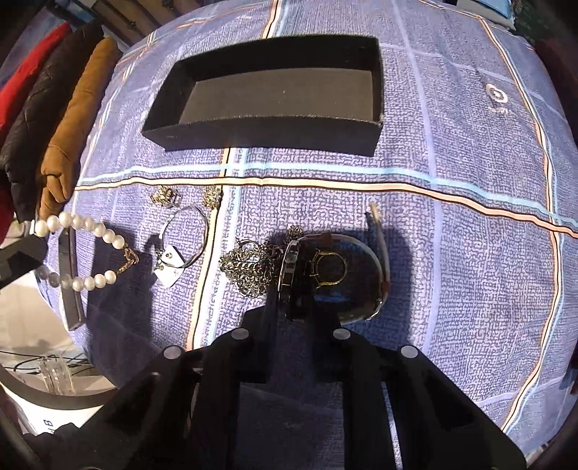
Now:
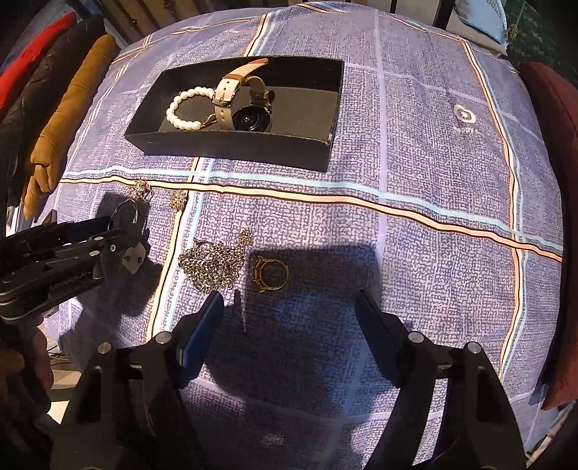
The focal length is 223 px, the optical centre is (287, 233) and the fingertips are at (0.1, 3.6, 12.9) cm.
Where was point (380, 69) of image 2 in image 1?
[408, 48]
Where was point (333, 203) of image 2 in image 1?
[386, 191]
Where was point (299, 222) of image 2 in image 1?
[352, 213]
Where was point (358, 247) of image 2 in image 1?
[418, 238]
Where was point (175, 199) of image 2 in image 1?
[208, 197]
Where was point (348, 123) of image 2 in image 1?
[388, 105]
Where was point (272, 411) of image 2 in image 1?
[330, 416]
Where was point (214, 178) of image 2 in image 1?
[251, 170]
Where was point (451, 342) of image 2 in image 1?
[501, 329]
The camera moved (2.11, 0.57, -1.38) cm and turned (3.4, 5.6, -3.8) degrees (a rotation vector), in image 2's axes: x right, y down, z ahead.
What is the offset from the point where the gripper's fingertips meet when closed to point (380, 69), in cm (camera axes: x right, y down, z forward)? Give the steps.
Match in image 1: (408, 48)
Lens distortion: too large to triangulate
Depth by eye: about 18.2 cm
Right of the camera: about 10.3 cm
Down from the camera: about -18.4 cm
Offset = (right, down, depth) - fingertips = (10.3, -18.4, 18.2) - (0.1, 3.6, 12.9) = (10.2, -22.0, 5.3) cm
Would closing now pinch that exact spot? no
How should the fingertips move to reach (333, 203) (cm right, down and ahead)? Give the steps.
Match in image 1: (386, 191)
Lens distortion: too large to triangulate
Depth by eye: about 15.8 cm
Right of the camera = (x - centre x) * depth / focal length = (333 - 287) * 15.8 / 223 = 3.3 cm
Down from the camera = (y - centre y) * depth / focal length = (203 - 233) * 15.8 / 223 = -2.1 cm
Offset = (right, down, depth) - fingertips = (3.3, -2.1, 15.8) - (0.1, 3.6, 12.9) = (3.2, -5.7, 2.9) cm
Would closing now pinch that exact spot? no
